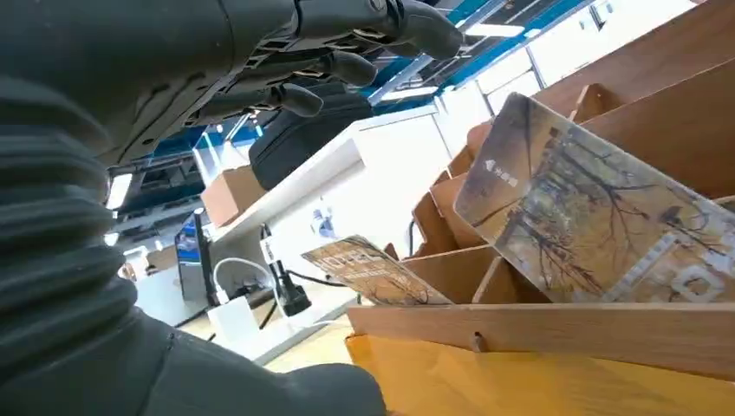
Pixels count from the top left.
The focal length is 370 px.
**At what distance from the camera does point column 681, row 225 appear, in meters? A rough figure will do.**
about 0.09 m

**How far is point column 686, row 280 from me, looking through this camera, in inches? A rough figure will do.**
about 4 in

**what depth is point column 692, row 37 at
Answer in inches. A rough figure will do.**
about 7 in

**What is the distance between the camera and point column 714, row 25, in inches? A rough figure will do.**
about 6 in

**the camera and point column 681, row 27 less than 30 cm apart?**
yes

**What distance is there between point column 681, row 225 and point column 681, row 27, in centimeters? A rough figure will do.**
about 13 cm

